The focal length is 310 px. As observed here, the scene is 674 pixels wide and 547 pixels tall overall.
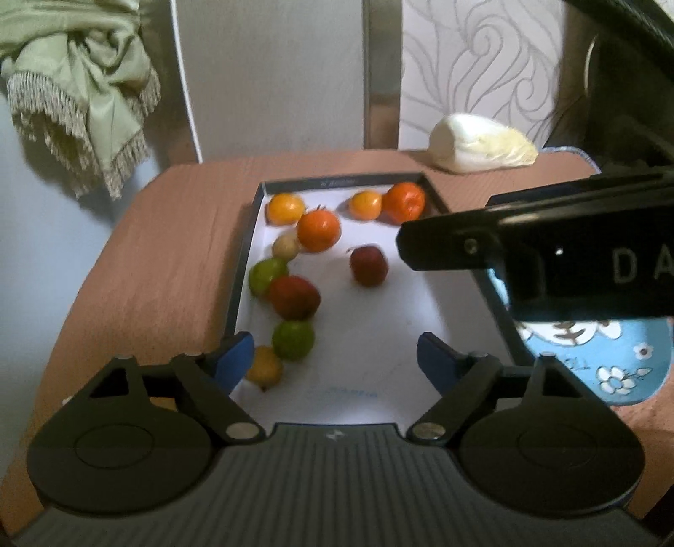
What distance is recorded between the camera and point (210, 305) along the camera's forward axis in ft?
0.790

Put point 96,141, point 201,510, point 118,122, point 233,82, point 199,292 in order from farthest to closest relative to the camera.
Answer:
point 233,82, point 118,122, point 96,141, point 199,292, point 201,510

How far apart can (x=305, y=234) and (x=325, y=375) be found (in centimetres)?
11.9

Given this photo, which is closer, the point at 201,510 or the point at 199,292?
the point at 201,510

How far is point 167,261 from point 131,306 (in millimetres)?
63

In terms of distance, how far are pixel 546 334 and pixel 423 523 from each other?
22.3 cm

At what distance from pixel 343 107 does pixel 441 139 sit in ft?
0.556

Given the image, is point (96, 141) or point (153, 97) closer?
point (96, 141)

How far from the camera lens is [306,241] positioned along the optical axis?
0.867 feet

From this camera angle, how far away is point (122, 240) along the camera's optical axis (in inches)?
12.49

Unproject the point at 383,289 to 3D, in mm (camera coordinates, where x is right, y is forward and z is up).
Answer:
(37, 247, -19)

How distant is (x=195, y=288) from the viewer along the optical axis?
25.6 centimetres

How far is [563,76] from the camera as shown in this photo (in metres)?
0.478

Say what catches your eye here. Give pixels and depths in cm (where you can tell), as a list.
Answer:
- brown table (169, 236): 31.5 cm
- shallow black-rimmed box (247, 253): 24.2 cm
- blue patterned plate (602, 357)

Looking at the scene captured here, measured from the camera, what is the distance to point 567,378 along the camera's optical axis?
0.069 meters

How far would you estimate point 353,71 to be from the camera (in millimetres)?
417

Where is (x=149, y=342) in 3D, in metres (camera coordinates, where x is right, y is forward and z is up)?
(-0.147, 0.211, -0.061)

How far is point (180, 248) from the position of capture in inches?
11.70
